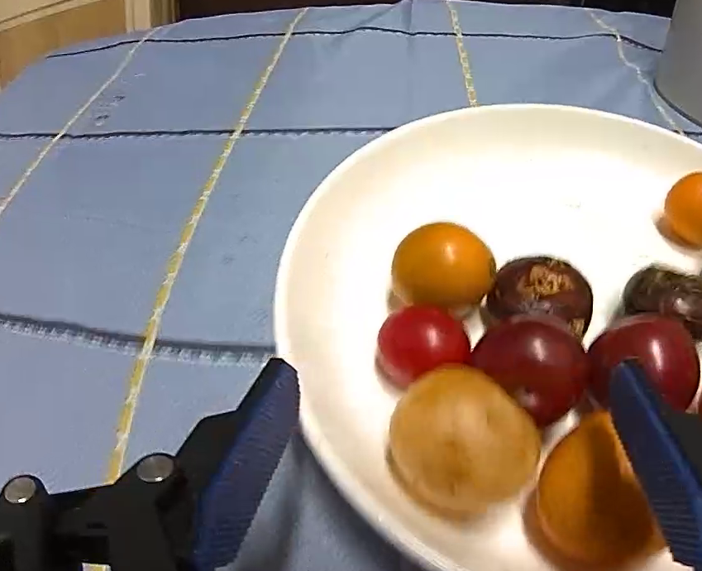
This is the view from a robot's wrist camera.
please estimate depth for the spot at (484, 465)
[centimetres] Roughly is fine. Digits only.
12
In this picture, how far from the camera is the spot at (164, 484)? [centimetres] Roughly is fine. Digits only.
8
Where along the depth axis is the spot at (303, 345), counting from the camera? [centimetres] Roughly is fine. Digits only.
16
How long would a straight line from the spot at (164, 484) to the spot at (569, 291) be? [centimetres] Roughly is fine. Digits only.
15
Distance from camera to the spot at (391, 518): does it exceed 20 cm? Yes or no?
No.
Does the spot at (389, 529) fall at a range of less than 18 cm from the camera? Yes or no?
Yes.
